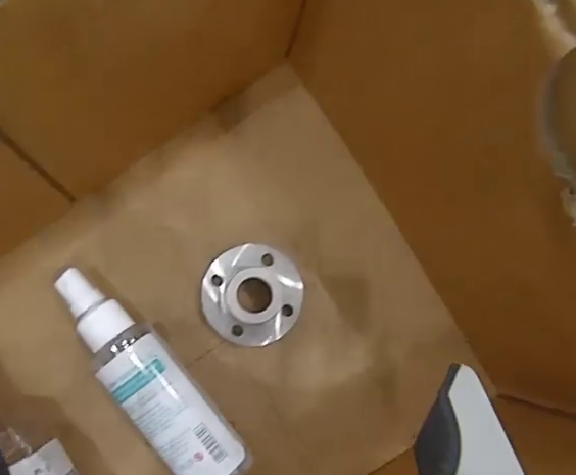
The surface at (76,29) and the round metal flange seen at (254,295): which one is nearer to the camera? Answer in JSON.
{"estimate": "surface at (76,29)"}
Checking: how far is the surface at (548,381) from my camera right now? (in millimeters) Answer in JSON.
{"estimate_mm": 239}
From this vantage point, how far off is the surface at (324,140)? (in millimeters) Answer in JSON.
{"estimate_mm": 298}
Who's farther from the camera here, the surface at (8,302) or the surface at (65,45)? Answer in JSON.
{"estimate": "surface at (8,302)"}
Quick one: depth of the surface at (330,113)? (in millimeters) Answer in JSON.
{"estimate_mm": 295}
Kindly provide the distance between the round metal flange seen at (254,295) and the surface at (300,383). (in millimeters) Answer in JSON.
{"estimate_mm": 58}
